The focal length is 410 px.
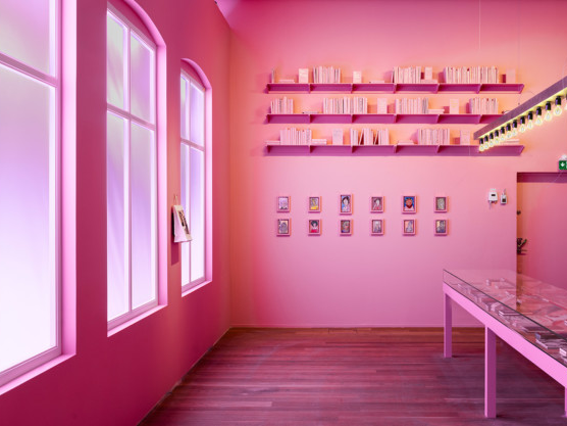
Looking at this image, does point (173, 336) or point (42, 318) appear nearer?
point (42, 318)

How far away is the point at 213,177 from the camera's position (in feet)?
18.3

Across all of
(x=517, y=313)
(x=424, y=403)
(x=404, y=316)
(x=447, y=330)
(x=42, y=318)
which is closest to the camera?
(x=42, y=318)

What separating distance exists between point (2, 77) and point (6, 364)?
5.04 ft

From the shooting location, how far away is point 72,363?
2527 millimetres

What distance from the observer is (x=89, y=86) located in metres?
2.73

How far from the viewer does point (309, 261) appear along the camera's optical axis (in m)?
6.34

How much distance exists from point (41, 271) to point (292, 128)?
439 centimetres

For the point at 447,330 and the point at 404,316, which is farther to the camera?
the point at 404,316

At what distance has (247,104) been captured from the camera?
641 centimetres

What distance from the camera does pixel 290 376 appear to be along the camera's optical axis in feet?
14.4

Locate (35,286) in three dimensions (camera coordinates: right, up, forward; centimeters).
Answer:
(-148, -44, 249)

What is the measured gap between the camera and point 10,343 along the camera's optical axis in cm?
229

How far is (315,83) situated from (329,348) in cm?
385

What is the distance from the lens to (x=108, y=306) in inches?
129

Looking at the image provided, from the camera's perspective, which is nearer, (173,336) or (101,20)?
(101,20)

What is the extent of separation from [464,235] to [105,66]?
17.8 ft

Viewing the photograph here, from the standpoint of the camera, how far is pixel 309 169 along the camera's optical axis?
6.34 metres

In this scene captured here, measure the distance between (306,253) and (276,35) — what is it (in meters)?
3.44

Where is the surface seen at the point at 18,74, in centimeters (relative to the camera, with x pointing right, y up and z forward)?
(-150, 79, 236)

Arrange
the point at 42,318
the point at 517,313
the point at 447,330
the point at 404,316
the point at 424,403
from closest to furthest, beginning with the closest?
the point at 42,318, the point at 517,313, the point at 424,403, the point at 447,330, the point at 404,316

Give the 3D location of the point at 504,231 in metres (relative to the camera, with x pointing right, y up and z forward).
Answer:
(3.40, -0.28, 6.19)

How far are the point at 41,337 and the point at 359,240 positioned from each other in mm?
4649
